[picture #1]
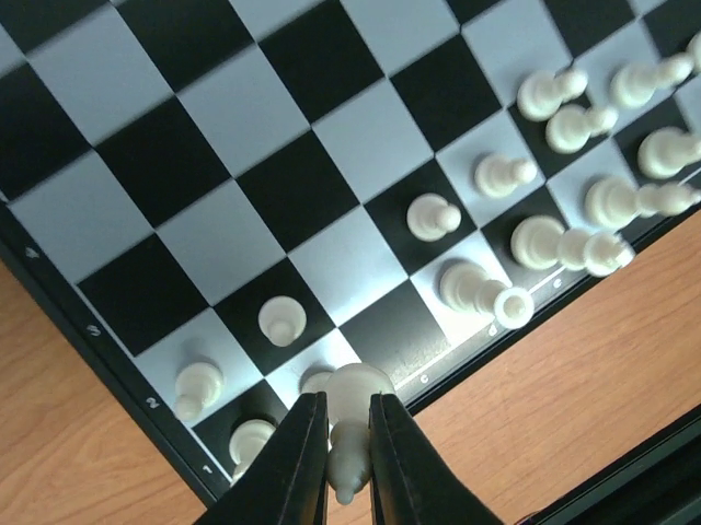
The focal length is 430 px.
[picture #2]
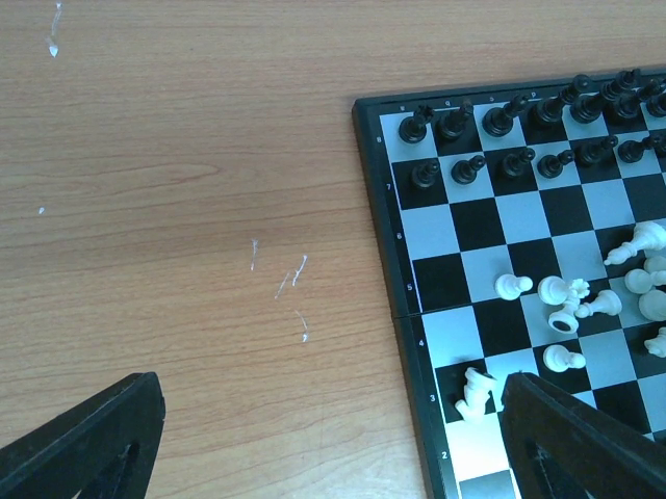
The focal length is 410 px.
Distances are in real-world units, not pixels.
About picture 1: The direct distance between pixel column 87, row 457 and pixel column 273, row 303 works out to 0.098 m.
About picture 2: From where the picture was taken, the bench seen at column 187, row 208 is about 0.254 m away.
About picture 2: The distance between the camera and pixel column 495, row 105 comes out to 0.272 m.
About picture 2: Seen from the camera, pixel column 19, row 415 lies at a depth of 0.222 m.
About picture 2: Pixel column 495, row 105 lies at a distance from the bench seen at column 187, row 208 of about 0.214 m.
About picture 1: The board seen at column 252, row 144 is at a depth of 0.143 m.
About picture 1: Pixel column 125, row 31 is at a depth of 0.135 m.
